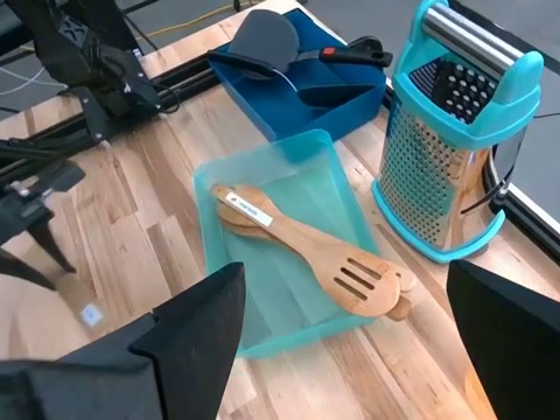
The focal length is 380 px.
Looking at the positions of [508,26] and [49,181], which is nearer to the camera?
[49,181]

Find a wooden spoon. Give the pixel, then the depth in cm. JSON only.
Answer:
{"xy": [252, 212], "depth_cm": 48.6}

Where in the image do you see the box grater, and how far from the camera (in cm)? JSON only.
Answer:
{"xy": [449, 152], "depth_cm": 31.0}

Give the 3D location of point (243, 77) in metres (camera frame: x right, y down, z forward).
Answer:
(-0.061, -0.226, 0.652)

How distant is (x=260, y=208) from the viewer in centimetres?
49.1

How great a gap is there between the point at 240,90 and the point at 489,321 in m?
0.640

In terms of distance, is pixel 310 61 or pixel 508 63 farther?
pixel 310 61

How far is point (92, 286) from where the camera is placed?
1.724 feet

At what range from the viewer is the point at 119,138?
0.675 meters

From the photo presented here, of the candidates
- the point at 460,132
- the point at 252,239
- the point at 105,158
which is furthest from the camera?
the point at 105,158

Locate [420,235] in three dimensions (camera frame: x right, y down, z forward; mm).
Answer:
(165, 29, 429)

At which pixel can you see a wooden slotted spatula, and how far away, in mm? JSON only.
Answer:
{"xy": [344, 278], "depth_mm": 374}

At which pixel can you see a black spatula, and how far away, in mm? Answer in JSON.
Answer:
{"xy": [264, 43], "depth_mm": 625}

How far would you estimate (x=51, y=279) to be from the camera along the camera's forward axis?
440 mm

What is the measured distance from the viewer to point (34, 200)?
0.393 metres

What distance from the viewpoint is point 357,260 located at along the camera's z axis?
1.245 feet

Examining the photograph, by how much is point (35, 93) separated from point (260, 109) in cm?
209.6

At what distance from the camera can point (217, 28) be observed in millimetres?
799

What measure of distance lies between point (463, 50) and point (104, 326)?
49.4cm

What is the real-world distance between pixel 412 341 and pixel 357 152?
0.278 m

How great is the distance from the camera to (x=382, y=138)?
0.558m
